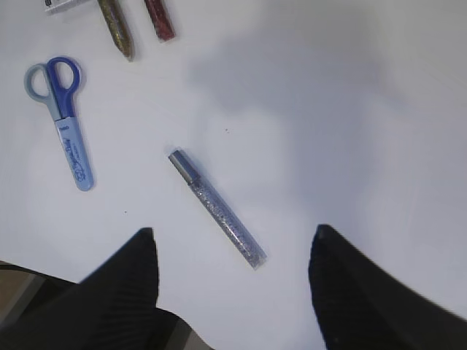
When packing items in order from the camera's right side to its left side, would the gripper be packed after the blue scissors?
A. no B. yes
A
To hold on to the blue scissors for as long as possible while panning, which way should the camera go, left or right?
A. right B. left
B
